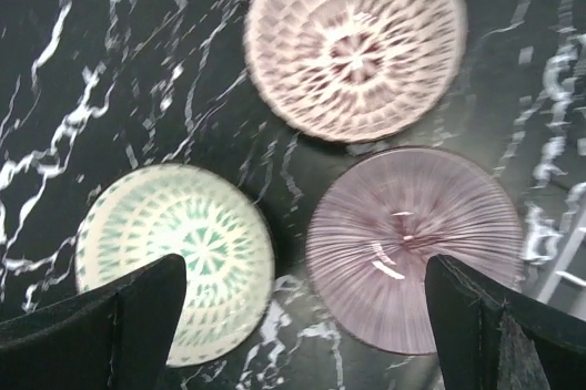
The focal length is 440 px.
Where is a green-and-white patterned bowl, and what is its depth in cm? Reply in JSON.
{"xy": [164, 209], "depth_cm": 26.1}
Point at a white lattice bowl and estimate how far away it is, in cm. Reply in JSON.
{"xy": [356, 26], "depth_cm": 26.5}
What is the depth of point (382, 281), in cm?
26.8
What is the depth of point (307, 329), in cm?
29.6
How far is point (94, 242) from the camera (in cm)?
24.5
